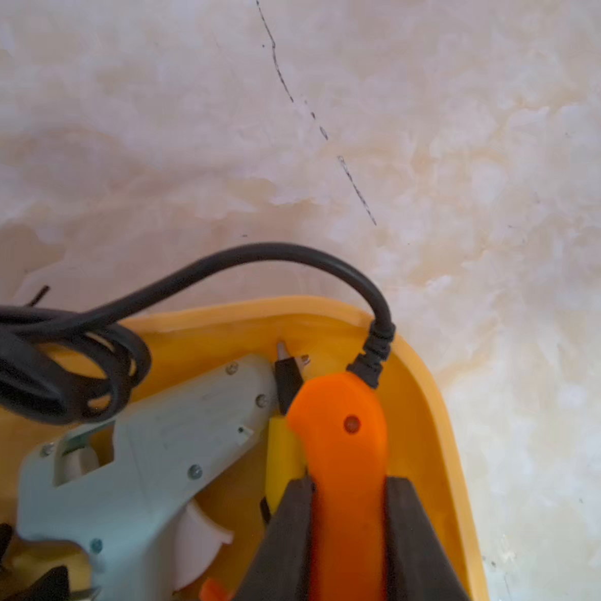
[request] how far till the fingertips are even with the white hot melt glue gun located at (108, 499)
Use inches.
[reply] 0.5
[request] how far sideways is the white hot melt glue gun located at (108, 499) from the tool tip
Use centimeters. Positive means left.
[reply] 8.1
